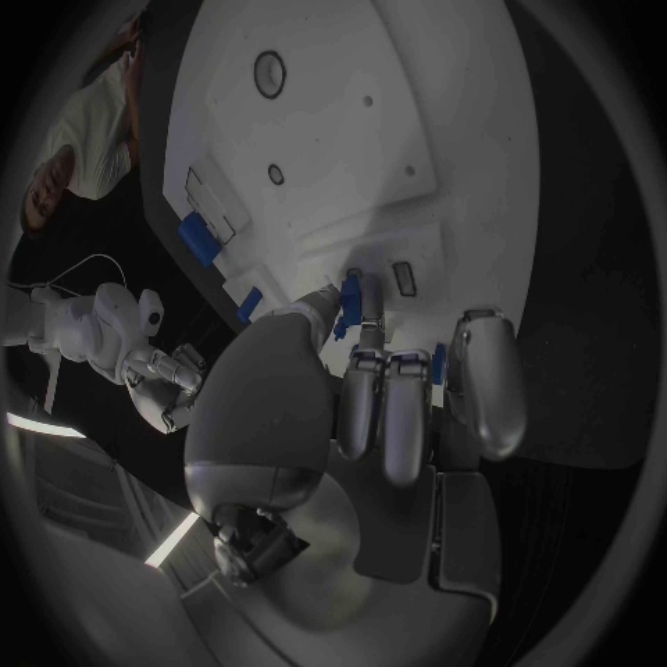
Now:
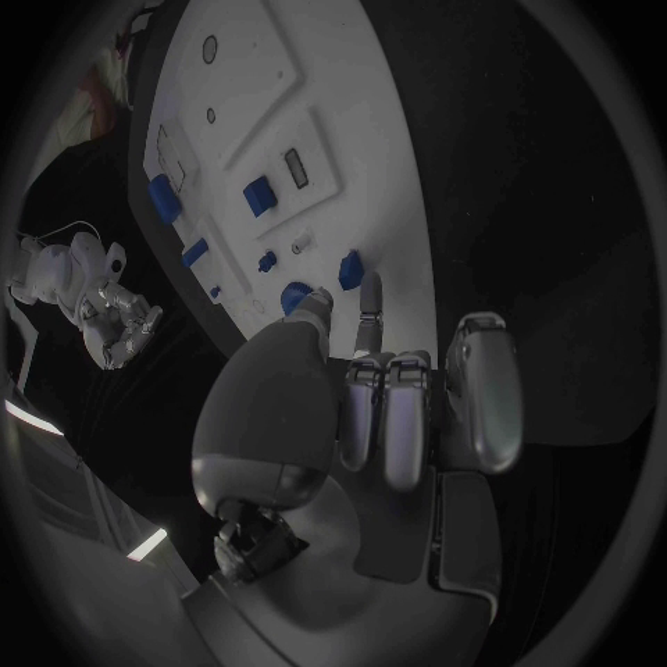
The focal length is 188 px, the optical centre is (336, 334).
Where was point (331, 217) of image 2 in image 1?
[427, 317]
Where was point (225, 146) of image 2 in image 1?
[299, 217]
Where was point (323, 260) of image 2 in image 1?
[406, 340]
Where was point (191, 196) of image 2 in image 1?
[235, 240]
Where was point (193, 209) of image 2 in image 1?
[239, 252]
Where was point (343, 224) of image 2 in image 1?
[438, 326]
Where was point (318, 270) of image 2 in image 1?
[399, 345]
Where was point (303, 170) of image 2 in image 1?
[414, 283]
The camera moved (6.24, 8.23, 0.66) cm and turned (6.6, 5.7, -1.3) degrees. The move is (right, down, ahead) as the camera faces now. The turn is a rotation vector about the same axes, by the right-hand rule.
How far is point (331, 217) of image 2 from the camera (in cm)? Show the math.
In image 1: (427, 317)
Lens distortion: too large to triangulate
Depth ≈ 13.9 cm
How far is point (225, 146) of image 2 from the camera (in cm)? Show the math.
In image 1: (299, 217)
Lens distortion: too large to triangulate
Depth ≈ 11.8 cm
